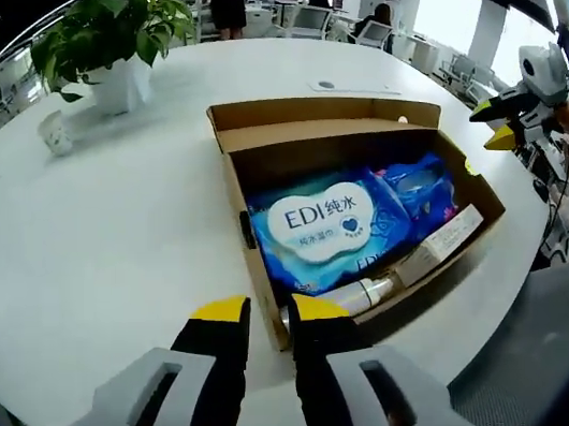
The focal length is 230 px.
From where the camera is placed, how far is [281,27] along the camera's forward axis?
198.8 cm

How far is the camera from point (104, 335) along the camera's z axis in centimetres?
15.1

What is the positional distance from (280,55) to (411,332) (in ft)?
2.610

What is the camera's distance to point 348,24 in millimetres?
2697

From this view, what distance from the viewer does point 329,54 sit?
69.5cm

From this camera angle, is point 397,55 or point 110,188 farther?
point 397,55

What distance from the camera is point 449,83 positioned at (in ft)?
10.145

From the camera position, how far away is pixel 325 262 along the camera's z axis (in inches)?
7.98

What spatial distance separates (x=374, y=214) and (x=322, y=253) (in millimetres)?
73

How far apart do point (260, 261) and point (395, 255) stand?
15.4 cm

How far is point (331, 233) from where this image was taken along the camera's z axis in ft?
0.699

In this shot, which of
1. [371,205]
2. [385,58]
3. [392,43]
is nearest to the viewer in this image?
[371,205]

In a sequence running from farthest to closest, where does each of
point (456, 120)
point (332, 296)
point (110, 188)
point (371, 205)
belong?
point (456, 120) > point (110, 188) > point (371, 205) > point (332, 296)

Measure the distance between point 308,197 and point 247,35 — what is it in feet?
10.181

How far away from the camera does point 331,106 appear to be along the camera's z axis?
351mm

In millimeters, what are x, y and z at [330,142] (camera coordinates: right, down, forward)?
(45, -69, 213)

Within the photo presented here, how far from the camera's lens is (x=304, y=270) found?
19.7 centimetres

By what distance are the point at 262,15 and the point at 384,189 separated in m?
3.187

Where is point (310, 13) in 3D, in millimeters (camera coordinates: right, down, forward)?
(329, -2126, 1724)

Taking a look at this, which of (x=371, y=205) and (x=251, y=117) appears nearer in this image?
(x=371, y=205)

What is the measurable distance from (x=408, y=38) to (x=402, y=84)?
4.427 meters

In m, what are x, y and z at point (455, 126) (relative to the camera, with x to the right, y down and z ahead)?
(0.500, -0.236, 0.479)
